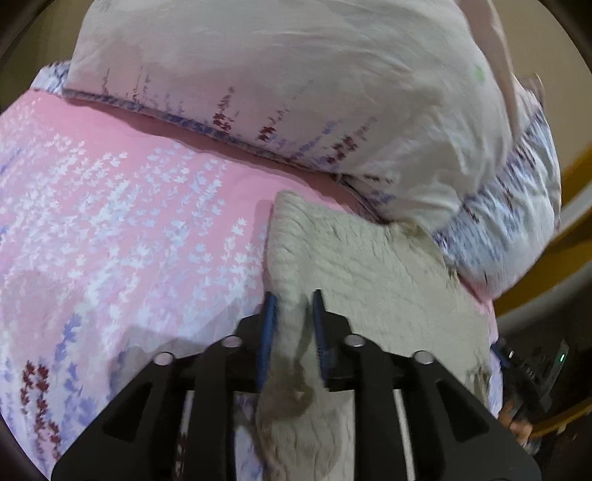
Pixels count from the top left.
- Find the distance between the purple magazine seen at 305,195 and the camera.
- I don't see the purple magazine anywhere in the frame.
- Point to any pillows.
- 278,74
- Locate a pink flowered bedsheet with one point.
- 110,207
